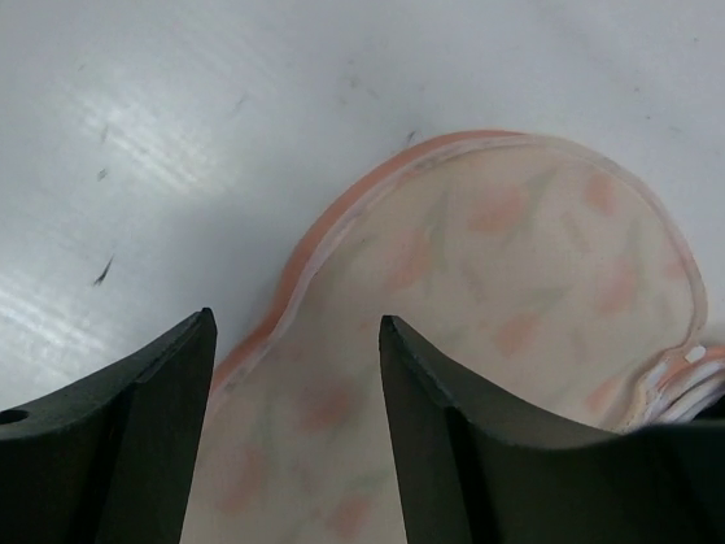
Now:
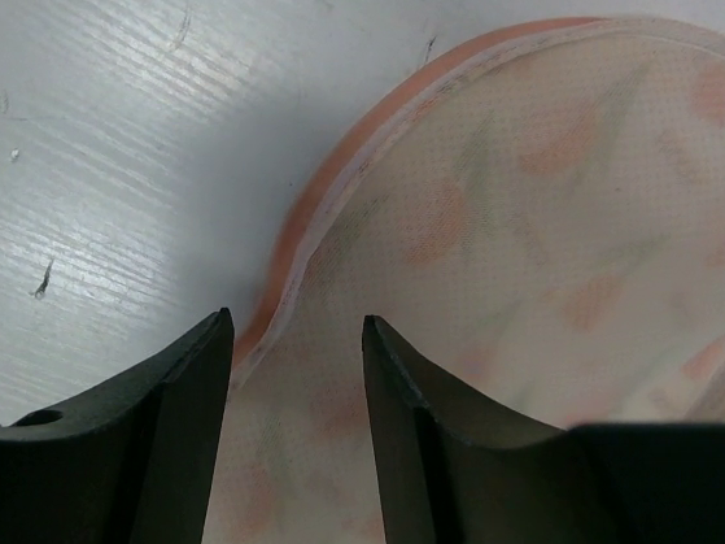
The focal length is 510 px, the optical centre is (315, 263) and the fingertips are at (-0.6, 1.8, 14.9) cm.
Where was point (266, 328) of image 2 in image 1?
[274, 327]
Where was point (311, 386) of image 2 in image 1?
[298, 387]
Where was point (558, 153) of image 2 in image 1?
[494, 220]
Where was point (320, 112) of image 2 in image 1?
[329, 174]
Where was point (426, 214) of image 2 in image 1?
[400, 254]
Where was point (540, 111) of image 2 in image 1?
[483, 189]
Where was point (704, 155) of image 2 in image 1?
[593, 232]
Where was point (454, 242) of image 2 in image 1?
[419, 276]
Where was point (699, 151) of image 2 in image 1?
[590, 229]
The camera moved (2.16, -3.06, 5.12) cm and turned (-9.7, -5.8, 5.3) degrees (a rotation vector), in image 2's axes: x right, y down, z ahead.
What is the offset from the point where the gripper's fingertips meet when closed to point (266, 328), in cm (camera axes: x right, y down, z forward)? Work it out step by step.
In image 1: (274, 327)
Lens distortion: small
With the camera's turn undone = (274, 327) rotated by (9.7, 5.8, -5.3) degrees = (328, 241)
Shift in y = 241 - 328 = -87 px
Pixels from centre = 241 - 263 = -22 px
Depth = (focal length · move down - pixels from centre · move ahead) / shift = (510 · (-3.06) - (-22) · 5.12) / (-87) = (-1560.6 - (-112.64)) / (-87) = -1447.96 / (-87) = 16.6 cm
Right of the camera = (x - centre x) · depth / focal length = (266 - 315) · 16.6 / 510 = -1.6 cm
Down from the camera = (y - centre y) · depth / focal length = (328 - 263) · 16.6 / 510 = 2.1 cm
From the fingertips = (right, down, depth) - fingertips = (-1.6, 2.1, 16.6) - (-0.6, 1.8, 14.9) = (-1.0, 0.3, 1.7) cm
Between the fingers? maybe
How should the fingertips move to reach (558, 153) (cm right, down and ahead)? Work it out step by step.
In image 1: (494, 220)
Lens distortion: small
With the camera's turn undone = (494, 220) rotated by (9.7, 5.8, -5.3) degrees = (552, 107)
Shift in y = 107 - 153 = -46 px
Pixels from centre = 107 - 263 = -156 px
Depth = (focal length · move down - pixels from centre · move ahead) / shift = (510 · (-3.06) - (-156) · 5.12) / (-46) = (-1560.6 - (-798.72)) / (-46) = -761.88 / (-46) = 16.6 cm
Right of the camera = (x - centre x) · depth / focal length = (558 - 315) · 16.6 / 510 = 7.9 cm
Down from the camera = (y - centre y) · depth / focal length = (153 - 263) · 16.6 / 510 = -3.6 cm
From the fingertips = (right, down, depth) - fingertips = (7.9, -3.6, 16.6) - (-0.6, 1.8, 14.9) = (8.5, -5.4, 1.7) cm
Between the fingers? no
